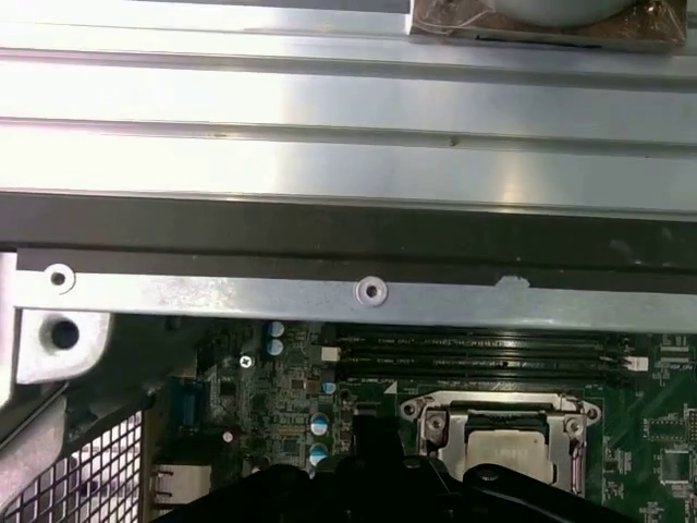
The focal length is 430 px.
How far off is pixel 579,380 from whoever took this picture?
About 21.7 centimetres.

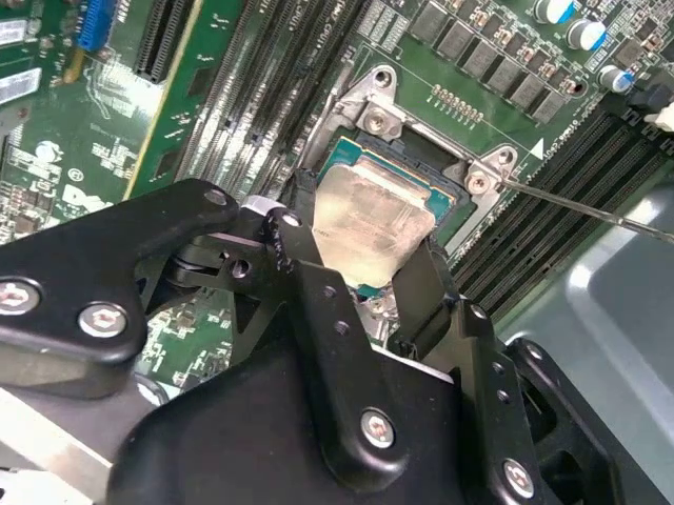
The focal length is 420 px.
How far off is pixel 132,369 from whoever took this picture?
About 6.3 centimetres.

